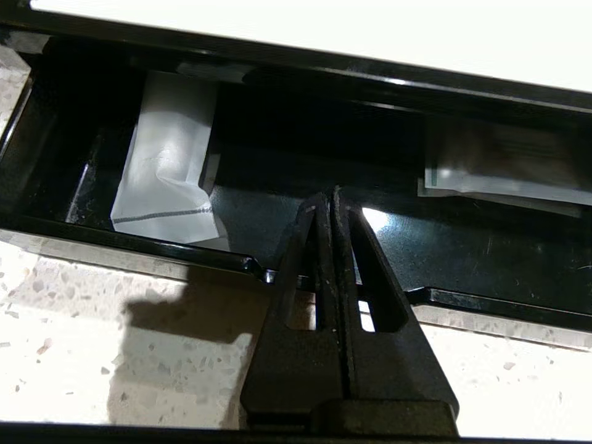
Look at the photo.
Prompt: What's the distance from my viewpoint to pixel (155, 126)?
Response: 12.9 cm

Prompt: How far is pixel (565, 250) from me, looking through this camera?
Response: 15.0 cm

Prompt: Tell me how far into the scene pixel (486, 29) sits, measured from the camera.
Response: 11.0 cm

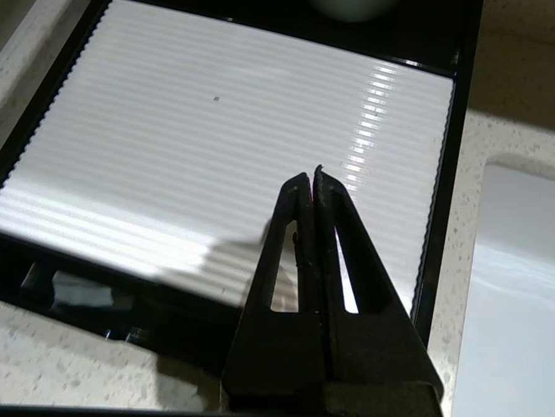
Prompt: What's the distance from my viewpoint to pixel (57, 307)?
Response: 19.5 cm

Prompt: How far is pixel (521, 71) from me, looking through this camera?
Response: 29.1 cm

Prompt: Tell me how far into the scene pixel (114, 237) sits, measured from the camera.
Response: 18.7 cm

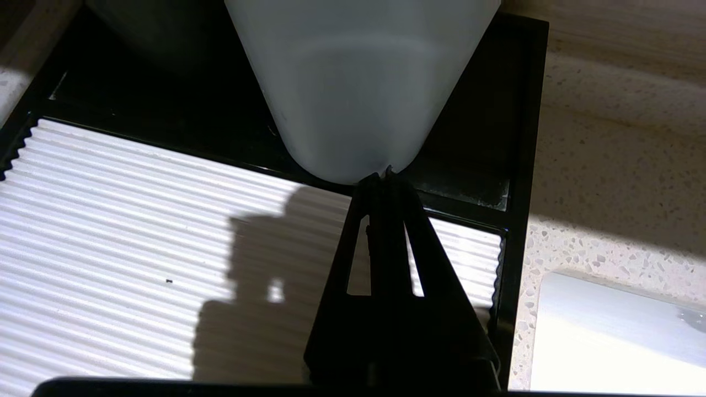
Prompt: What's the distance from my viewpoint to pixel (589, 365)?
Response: 18.8 cm

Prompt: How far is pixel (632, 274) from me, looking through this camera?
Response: 19.8 cm

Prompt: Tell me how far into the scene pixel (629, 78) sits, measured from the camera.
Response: 21.5 cm

